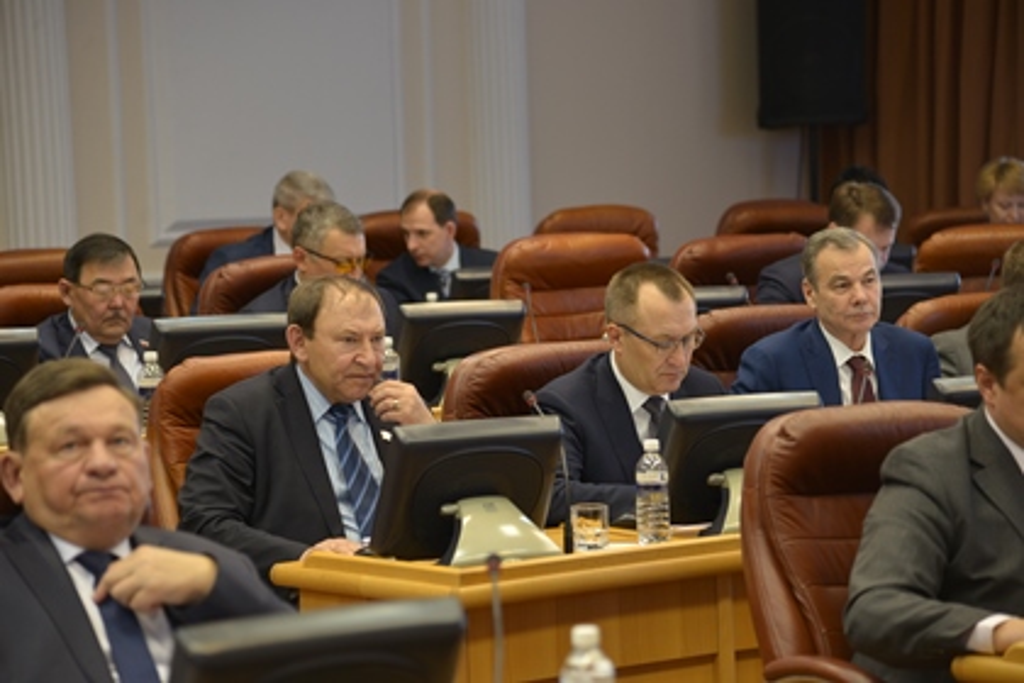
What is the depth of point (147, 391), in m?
8.330
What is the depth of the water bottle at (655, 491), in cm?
686.1
